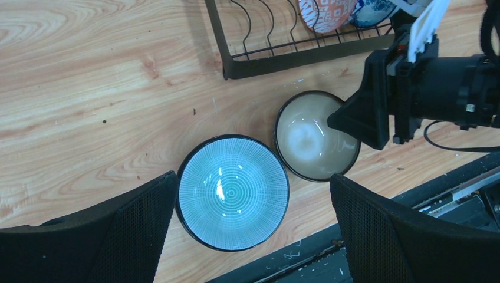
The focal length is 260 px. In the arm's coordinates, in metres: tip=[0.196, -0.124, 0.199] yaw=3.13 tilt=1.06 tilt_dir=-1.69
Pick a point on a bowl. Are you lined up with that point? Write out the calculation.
Bowl: pixel (232, 206)
Where the gripper would land if lowered straight down: (231, 181)
Gap right in the picture ~ 0.002 m
Gap up in the picture ~ -0.026 m
Picture right, in the arm's axes = (cos(yaw), sin(yaw)) = (cos(3.13), sin(3.13)) = (-1.000, 0.012)
Picture up, in the arm's axes = (-sin(yaw), cos(yaw)) = (-0.012, -1.000)
Move = gap right * picture right + gap up * picture up = 0.002 * (-1.000, 0.012) + (-0.026) * (-0.012, -1.000) = (-0.002, 0.026) m
Target = tip + move = (0.196, -0.124) + (-0.002, 0.026) = (0.194, -0.098) m
Length of the move = sqrt((-0.002)**2 + 0.026**2) = 0.026 m
Lined up (within 0.02 m)? 0.026 >= 0.02, so no
